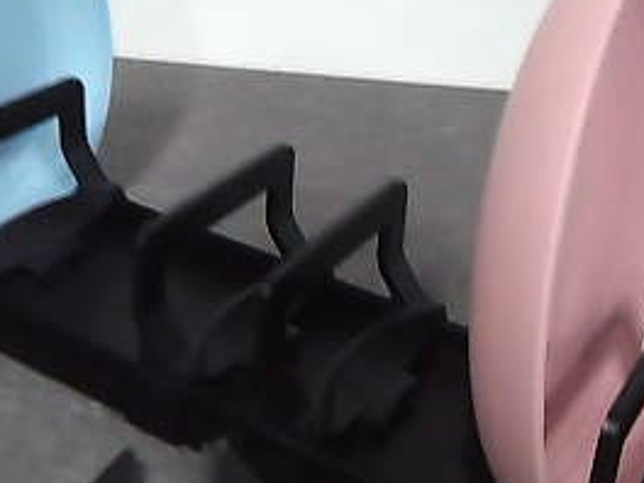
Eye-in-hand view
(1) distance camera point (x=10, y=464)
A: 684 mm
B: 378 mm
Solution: B
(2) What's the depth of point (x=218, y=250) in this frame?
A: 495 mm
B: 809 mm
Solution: A
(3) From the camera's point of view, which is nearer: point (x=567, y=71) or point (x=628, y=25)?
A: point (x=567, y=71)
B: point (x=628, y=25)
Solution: A
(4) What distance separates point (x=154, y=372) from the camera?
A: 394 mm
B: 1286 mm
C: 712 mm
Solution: A
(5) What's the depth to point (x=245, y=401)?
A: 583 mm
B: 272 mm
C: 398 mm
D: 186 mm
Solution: C
